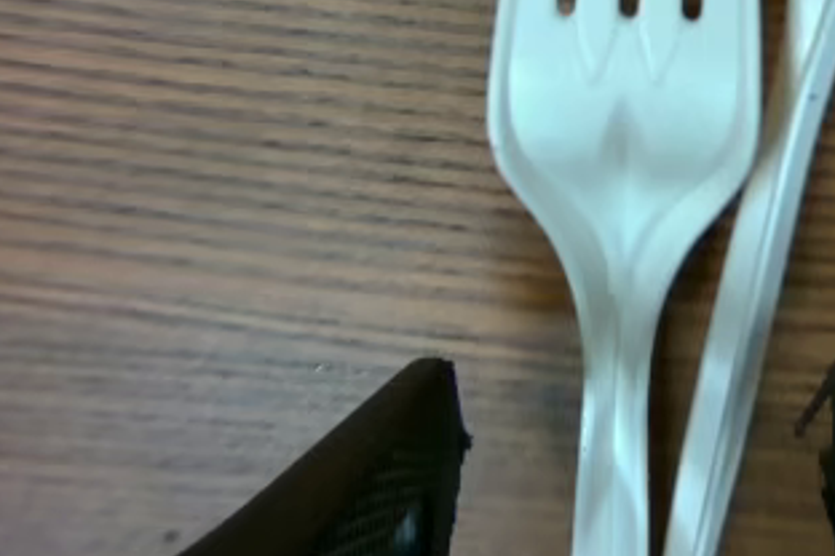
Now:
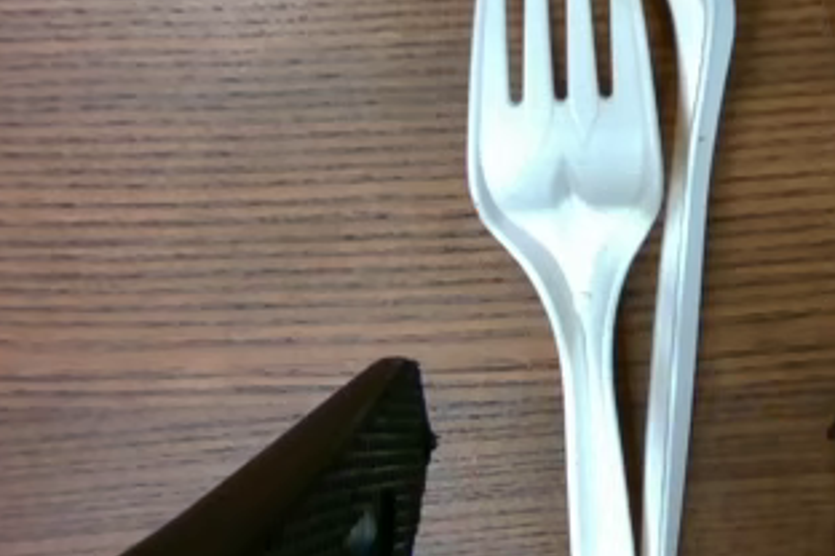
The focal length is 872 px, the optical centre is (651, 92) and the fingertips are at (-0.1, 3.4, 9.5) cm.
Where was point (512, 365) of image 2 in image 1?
[460, 335]
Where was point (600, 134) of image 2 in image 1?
[679, 70]
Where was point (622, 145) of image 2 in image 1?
[707, 87]
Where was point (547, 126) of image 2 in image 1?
[605, 49]
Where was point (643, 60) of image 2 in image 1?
out of view
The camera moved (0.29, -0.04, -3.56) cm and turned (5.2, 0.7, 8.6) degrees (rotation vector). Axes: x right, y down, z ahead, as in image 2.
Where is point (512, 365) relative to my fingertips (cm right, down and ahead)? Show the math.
In image 1: (460, 335)
Lens distortion: small
Without the rotation = (460, 335) rotated by (-5.2, -0.7, -8.6) degrees = (489, 451)
Parallax in y = 451 - 365 = 86 px
Pixels from centre = 451 - 92 = 359 px
Depth = (focal length · move down - pixels from centre · move ahead) / parallax = (872 · (-0.04) - 359 · (-3.56)) / 86 = (-34.88 - (-1278.04)) / 86 = 1243.16 / 86 = 14.5 cm
Right of the camera = (x - centre x) · depth / focal length = (512 - 651) · 14.5 / 872 = -2.3 cm
Down from the camera = (y - centre y) · depth / focal length = (365 - 92) · 14.5 / 872 = 4.5 cm
Offset = (right, down, depth) - fingertips = (-2.3, 4.5, 14.5) - (-0.1, 3.4, 9.5) = (-2.2, 1.1, 5.0) cm
If I closed now, would that point be between the fingertips? no
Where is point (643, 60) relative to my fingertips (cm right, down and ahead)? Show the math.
In image 1: out of view, so can't triangulate
Estimated depth ≈ 13.0 cm
Right of the camera = (x - centre x) · depth / focal length = (643 - 651) · 13.0 / 872 = -0.1 cm
Down from the camera = (y - centre y) · depth / focal length = (60 - 92) · 13.0 / 872 = -0.5 cm
Offset = (right, down, depth) - fingertips = (-0.1, -0.5, 13.0) - (-0.1, 3.4, 9.5) = (0.0, -3.9, 3.5) cm
If I closed now, would that point be between the fingertips? no
